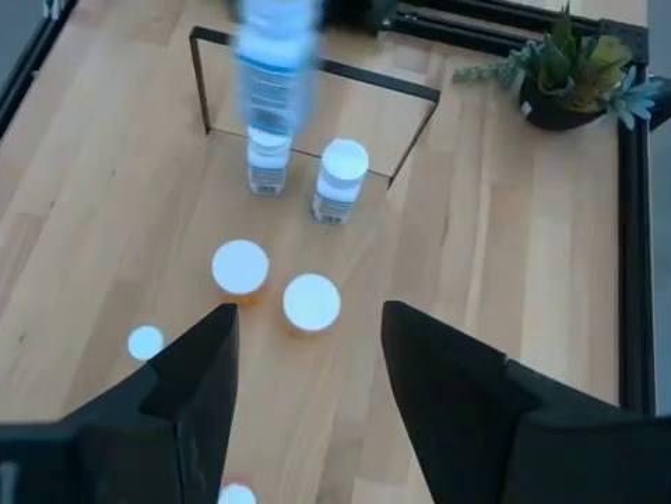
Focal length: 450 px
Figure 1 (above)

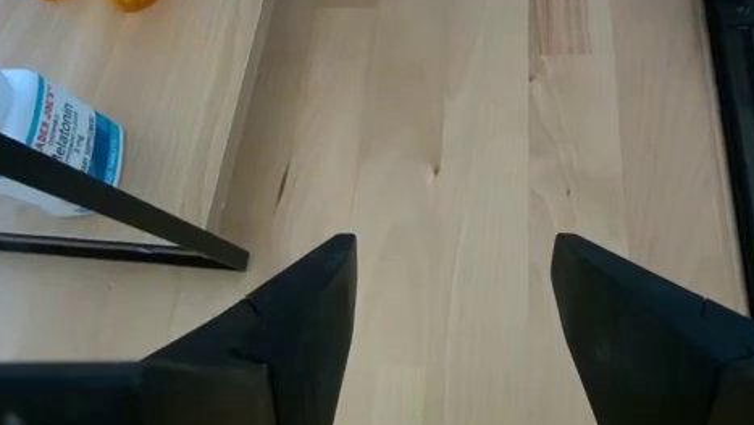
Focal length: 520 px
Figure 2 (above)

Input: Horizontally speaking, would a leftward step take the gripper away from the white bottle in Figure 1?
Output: Yes
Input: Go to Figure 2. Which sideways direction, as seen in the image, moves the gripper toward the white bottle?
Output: Left
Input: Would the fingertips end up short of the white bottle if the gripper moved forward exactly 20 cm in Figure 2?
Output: No
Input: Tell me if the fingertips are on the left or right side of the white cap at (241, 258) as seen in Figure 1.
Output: Right
